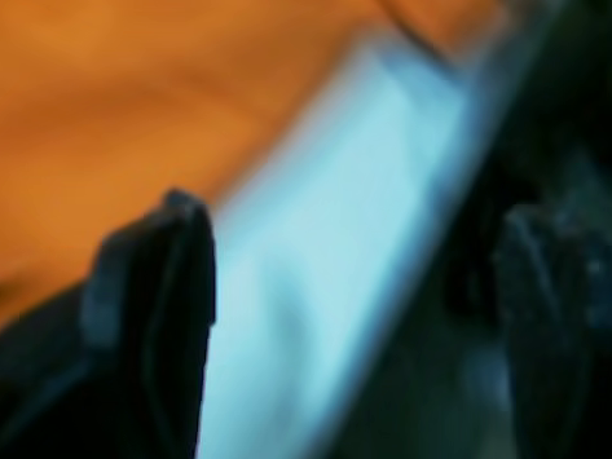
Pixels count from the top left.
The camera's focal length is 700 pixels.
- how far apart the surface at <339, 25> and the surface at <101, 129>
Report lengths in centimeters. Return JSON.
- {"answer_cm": 9.4}
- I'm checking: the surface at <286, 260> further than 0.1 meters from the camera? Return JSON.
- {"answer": true}
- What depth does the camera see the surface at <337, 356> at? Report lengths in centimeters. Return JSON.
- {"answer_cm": 20.2}
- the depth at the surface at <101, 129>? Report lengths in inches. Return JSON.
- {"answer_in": 8.0}
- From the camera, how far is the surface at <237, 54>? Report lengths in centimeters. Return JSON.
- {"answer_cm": 23.0}
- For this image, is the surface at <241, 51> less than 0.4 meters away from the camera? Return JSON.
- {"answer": true}
